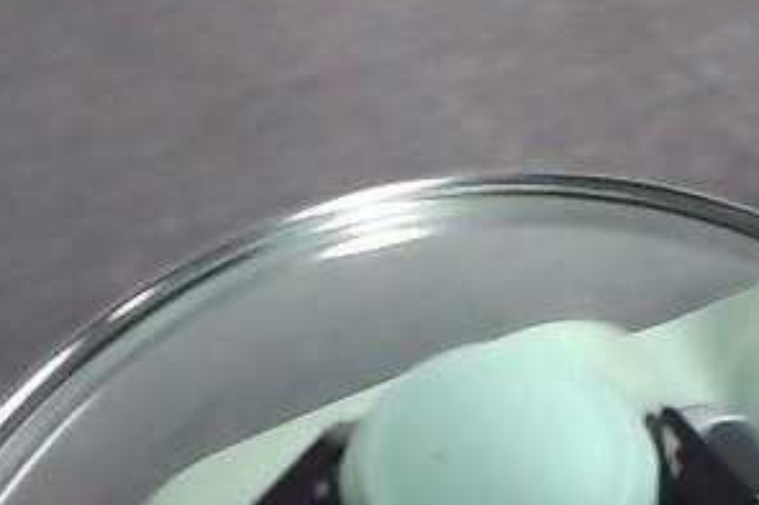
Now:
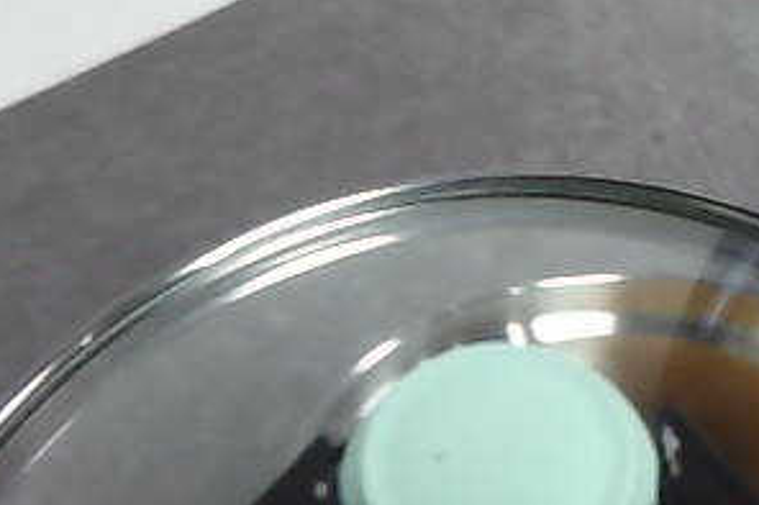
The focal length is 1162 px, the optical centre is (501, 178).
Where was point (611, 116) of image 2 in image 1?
out of view
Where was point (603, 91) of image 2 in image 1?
out of view
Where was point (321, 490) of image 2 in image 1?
on the gripper
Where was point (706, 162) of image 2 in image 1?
out of view
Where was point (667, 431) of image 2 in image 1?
on the gripper
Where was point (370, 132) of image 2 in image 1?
out of view
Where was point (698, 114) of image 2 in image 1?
out of view
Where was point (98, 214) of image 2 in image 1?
out of view
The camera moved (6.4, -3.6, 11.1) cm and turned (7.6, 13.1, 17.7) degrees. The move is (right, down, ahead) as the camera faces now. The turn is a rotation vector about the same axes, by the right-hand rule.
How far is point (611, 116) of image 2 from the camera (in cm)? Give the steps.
Match in image 1: out of view, so can't triangulate
Estimated depth ≈ 61.7 cm
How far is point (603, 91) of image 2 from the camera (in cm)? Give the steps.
Match in image 1: out of view, so can't triangulate
Estimated depth ≈ 63.8 cm
